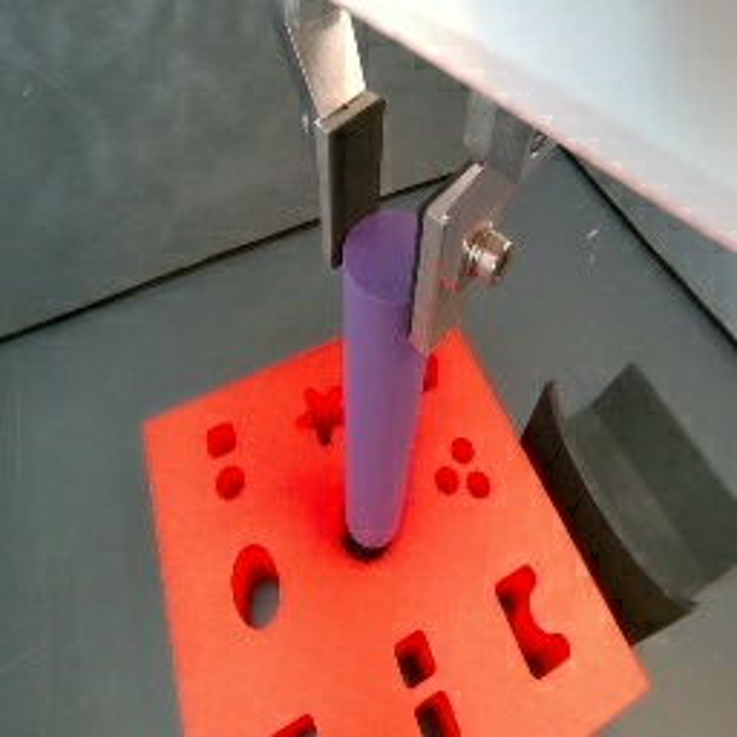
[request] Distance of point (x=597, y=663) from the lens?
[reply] 24.2 centimeters
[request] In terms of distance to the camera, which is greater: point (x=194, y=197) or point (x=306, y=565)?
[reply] point (x=194, y=197)
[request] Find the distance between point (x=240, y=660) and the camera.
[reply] 24.0 centimeters
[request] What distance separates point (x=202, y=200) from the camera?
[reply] 42.4 centimeters
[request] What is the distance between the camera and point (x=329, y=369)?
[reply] 32.5 centimeters
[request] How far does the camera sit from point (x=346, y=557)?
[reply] 26.6 centimeters
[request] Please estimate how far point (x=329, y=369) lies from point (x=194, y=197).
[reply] 20.5 centimeters
